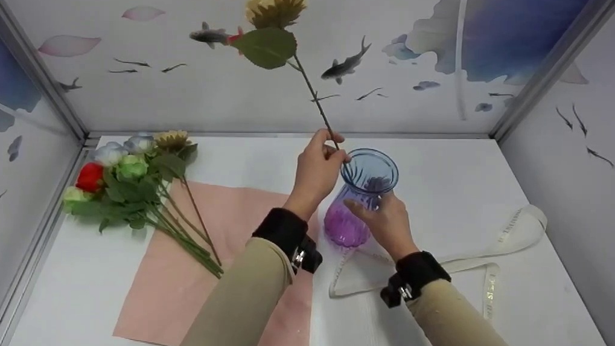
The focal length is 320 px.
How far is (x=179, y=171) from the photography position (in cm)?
77.4

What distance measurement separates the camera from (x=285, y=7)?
44.6cm

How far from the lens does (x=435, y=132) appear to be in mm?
991

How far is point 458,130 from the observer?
98.2 cm

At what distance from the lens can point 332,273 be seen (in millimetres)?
669

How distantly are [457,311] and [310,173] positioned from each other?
0.862 ft

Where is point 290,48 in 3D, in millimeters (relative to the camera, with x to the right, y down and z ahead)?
(-26, -181, 469)

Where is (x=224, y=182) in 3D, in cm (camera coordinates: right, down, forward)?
(-20.4, 2.3, 77.4)

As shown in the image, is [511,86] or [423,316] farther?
[511,86]

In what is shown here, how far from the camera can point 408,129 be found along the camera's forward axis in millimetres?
993

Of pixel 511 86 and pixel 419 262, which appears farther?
pixel 511 86

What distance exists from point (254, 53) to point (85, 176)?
1.646ft

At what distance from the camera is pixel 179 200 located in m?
0.743

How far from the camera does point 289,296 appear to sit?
0.631 m

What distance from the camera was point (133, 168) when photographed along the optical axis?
2.370ft

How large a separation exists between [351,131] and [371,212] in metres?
0.468

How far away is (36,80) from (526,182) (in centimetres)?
123.3

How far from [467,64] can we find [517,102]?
208mm

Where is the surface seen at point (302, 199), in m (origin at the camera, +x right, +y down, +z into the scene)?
(-0.007, 0.036, 0.448)

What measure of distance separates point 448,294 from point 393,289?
89 mm
